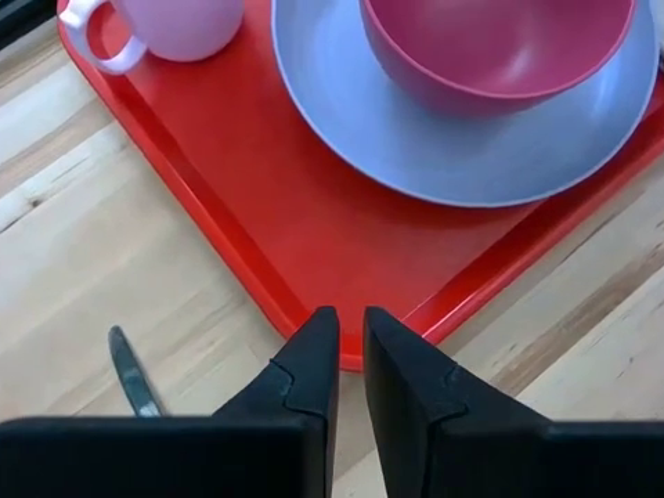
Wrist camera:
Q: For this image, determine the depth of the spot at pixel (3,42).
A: roughly 30.5 cm
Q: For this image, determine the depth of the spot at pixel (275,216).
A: roughly 29.6 cm
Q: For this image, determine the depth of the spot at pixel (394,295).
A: roughly 29.2 cm
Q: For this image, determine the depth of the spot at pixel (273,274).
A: roughly 28.5 cm
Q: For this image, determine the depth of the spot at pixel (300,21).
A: roughly 30.2 cm
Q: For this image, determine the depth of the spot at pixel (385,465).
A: roughly 8.8 cm
